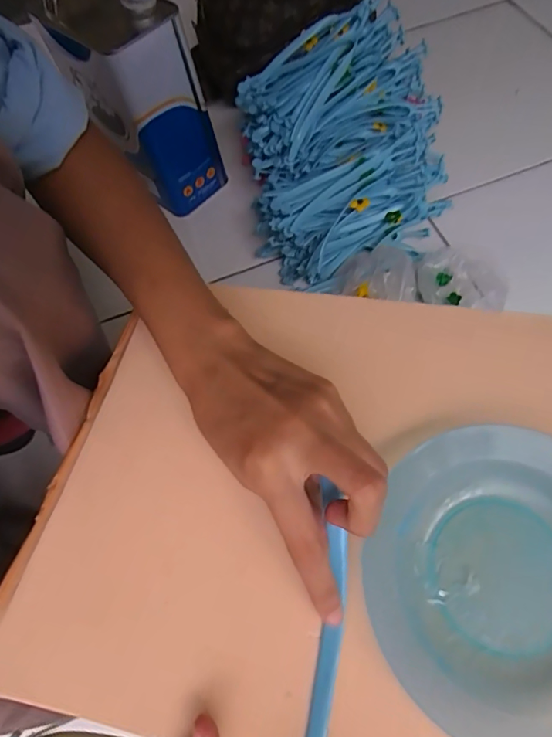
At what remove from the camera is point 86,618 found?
24.5 centimetres

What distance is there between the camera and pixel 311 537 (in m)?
0.204

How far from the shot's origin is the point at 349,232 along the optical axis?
0.567m

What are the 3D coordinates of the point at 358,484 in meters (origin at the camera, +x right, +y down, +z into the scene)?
(0.034, 0.046, 0.185)

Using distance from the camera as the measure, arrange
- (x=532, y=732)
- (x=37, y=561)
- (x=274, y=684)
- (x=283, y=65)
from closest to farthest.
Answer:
(x=532, y=732)
(x=274, y=684)
(x=37, y=561)
(x=283, y=65)

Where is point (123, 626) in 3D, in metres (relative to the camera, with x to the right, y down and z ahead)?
(-0.074, 0.126, 0.243)

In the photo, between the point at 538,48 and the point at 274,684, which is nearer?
the point at 274,684

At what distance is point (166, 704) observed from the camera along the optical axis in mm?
225

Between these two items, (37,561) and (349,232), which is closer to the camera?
(37,561)

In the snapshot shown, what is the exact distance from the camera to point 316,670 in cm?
21.9

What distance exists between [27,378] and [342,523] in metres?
0.175

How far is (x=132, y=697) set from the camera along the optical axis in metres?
0.228

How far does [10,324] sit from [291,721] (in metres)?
0.210

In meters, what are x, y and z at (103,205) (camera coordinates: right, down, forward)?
(-0.103, -0.099, 0.277)

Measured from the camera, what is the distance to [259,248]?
24.07 inches

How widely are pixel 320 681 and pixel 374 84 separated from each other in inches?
23.46

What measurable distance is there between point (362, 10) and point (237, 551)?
0.580 m

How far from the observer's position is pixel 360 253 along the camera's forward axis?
590 millimetres

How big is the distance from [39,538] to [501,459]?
0.244 metres

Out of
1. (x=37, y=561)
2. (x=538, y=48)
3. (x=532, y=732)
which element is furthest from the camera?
(x=538, y=48)

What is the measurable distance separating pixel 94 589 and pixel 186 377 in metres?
0.116

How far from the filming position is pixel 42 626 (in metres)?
0.242

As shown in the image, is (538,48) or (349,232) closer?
(349,232)
